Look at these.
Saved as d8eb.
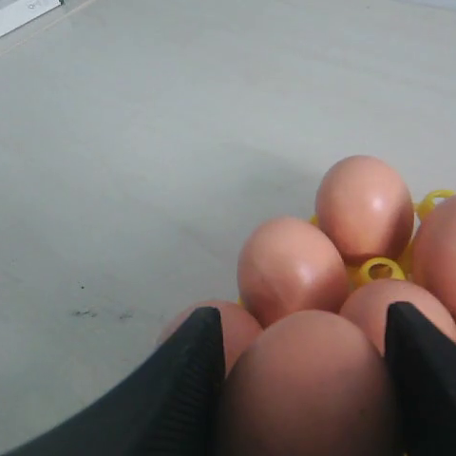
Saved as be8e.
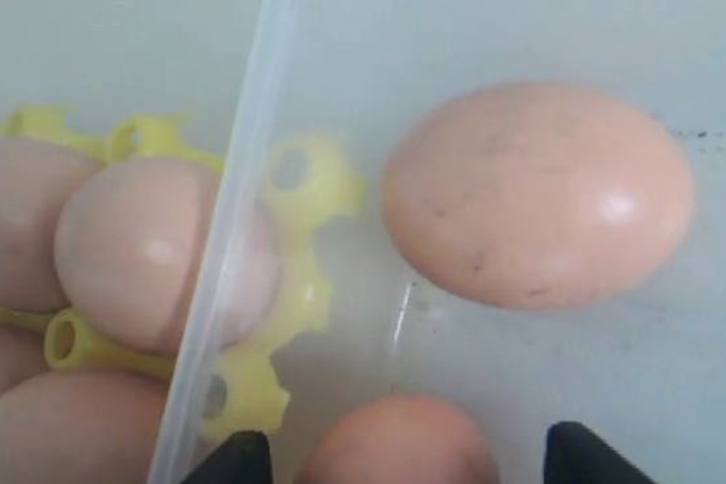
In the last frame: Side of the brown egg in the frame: right.
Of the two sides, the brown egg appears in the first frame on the right.
